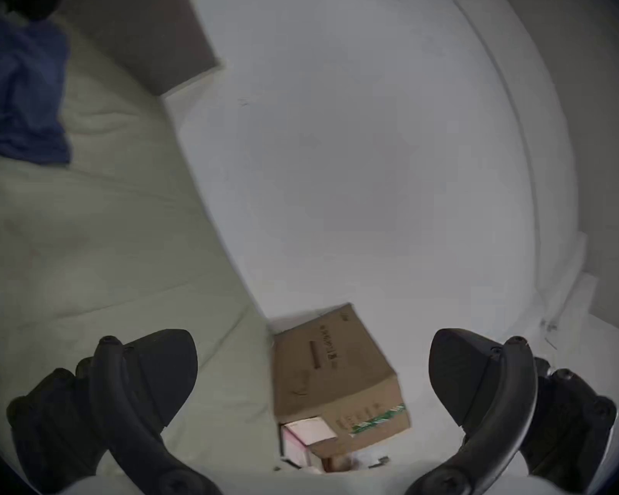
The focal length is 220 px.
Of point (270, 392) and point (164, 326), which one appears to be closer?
point (164, 326)

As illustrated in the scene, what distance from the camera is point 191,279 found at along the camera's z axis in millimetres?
599

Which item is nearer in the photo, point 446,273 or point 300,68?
point 300,68

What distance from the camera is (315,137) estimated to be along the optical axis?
3.304ft

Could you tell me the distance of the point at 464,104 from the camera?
1.040 m

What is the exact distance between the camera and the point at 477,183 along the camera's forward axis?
1166 millimetres

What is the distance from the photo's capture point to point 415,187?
1128mm

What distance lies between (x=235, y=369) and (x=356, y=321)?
67.2cm

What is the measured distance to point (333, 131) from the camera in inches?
39.74

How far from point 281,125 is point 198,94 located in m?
0.499

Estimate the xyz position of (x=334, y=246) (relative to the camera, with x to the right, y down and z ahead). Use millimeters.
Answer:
(134, -3, 1151)

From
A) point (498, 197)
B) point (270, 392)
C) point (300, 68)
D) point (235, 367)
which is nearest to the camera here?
point (235, 367)

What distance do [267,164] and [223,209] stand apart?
31.6 centimetres

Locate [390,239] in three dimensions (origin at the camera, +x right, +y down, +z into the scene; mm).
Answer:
(455, -39, 1178)

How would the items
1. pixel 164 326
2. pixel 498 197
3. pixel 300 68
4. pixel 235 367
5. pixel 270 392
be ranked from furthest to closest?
pixel 498 197
pixel 300 68
pixel 270 392
pixel 235 367
pixel 164 326

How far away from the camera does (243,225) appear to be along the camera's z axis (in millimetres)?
1062

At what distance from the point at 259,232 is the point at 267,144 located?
443 mm

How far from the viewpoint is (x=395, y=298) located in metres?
1.259

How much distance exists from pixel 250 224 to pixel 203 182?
32.3 cm

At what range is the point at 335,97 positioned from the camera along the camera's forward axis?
0.964 m

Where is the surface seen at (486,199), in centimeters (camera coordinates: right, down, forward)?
(126.9, -31.8, 119.7)

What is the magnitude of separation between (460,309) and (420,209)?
840 millimetres
